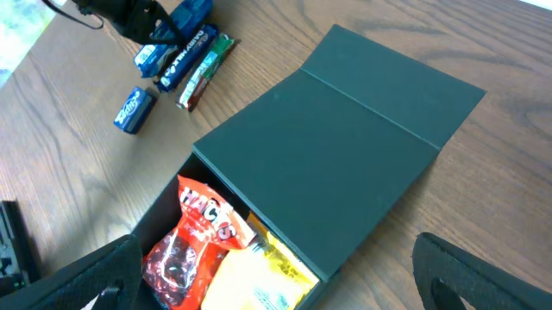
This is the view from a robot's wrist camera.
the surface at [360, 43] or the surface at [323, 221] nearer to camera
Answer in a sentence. For the surface at [360, 43] versus the surface at [323, 221], closer to the camera is the surface at [323, 221].
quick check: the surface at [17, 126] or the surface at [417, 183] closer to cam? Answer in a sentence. When the surface at [17, 126] and the surface at [417, 183] are compared by distance to the camera, the closer is the surface at [417, 183].
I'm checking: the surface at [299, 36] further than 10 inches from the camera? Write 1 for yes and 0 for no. 1
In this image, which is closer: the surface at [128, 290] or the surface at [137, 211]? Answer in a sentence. Of the surface at [128, 290] and the surface at [137, 211], the one in front from the camera's view is the surface at [128, 290].
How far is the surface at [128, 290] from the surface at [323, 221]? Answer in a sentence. The segment joining the surface at [128, 290] and the surface at [323, 221] has a length of 7.9 inches.
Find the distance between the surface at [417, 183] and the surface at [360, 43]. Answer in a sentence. The surface at [360, 43] lies at a distance from the surface at [417, 183] of about 7.5 inches.
